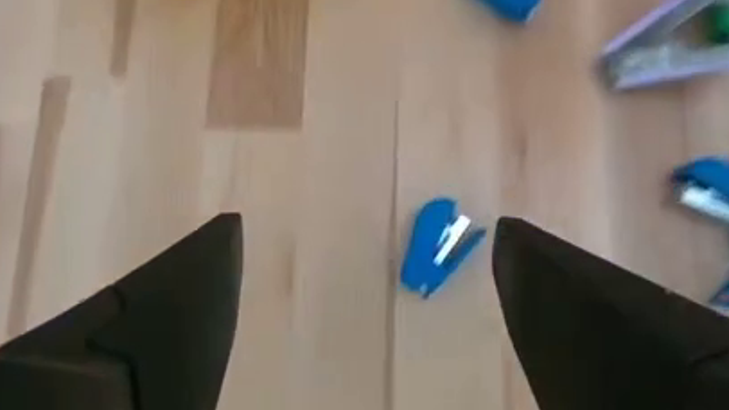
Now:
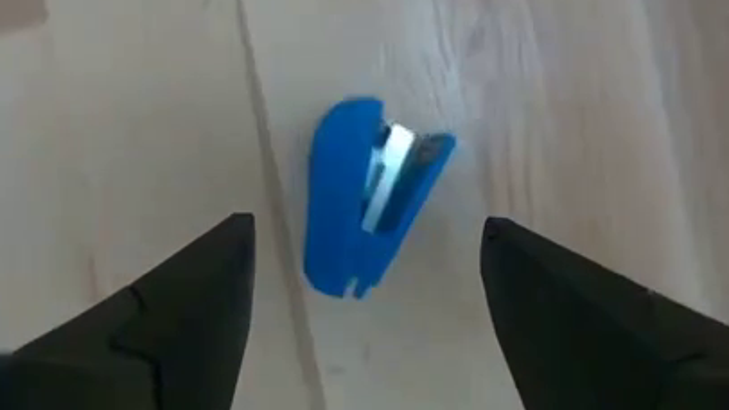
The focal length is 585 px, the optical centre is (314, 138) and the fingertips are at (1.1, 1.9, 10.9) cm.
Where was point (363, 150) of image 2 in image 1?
[441, 224]
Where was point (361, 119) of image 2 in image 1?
[443, 209]
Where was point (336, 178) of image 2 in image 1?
[424, 236]
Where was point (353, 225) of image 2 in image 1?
[429, 259]
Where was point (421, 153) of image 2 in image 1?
[471, 234]
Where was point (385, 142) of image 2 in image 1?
[453, 223]
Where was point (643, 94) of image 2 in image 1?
[598, 236]
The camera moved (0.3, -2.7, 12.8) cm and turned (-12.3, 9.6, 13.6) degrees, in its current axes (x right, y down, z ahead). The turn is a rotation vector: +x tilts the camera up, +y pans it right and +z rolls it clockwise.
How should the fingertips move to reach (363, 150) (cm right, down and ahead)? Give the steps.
In image 1: (441, 224)
Lens distortion: small
With the camera's turn undone = (441, 224) rotated by (12.3, -9.6, -13.6) degrees = (343, 78)
Disparity in y = 78 - 150 = -72 px
Pixels from centre = 78 - 138 = -60 px
Depth = (focal length * move down - pixels from centre * move ahead) / disparity = (585 * (-2.7) - (-60) * 12.8) / (-72) = (-1579.5 - (-768)) / (-72) = -811.5 / (-72) = 11.3 cm
Right of the camera = (x - centre x) * depth / focal length = (363 - 314) * 11.3 / 585 = 0.9 cm
Down from the camera = (y - centre y) * depth / focal length = (150 - 138) * 11.3 / 585 = 0.2 cm
From the fingertips = (right, down, depth) - fingertips = (0.9, 0.2, 11.3) - (1.1, 1.9, 10.9) = (-0.2, -1.7, 0.4) cm
Between the fingers? maybe
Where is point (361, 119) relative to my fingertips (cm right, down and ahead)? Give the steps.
In image 1: (443, 209)
Lens distortion: small
With the camera's turn undone = (443, 209) rotated by (12.3, -9.6, -13.6) degrees = (342, 63)
Disparity in y = 63 - 119 = -56 px
Pixels from centre = 63 - 138 = -75 px
Depth = (focal length * move down - pixels from centre * move ahead) / disparity = (585 * (-2.7) - (-75) * 12.8) / (-56) = (-1579.5 - (-960)) / (-56) = -619.5 / (-56) = 11.1 cm
Right of the camera = (x - centre x) * depth / focal length = (361 - 314) * 11.1 / 585 = 0.9 cm
Down from the camera = (y - centre y) * depth / focal length = (119 - 138) * 11.1 / 585 = -0.4 cm
From the fingertips = (right, down, depth) - fingertips = (0.9, -0.4, 11.1) - (1.1, 1.9, 10.9) = (-0.2, -2.3, 0.2) cm
Between the fingers? no
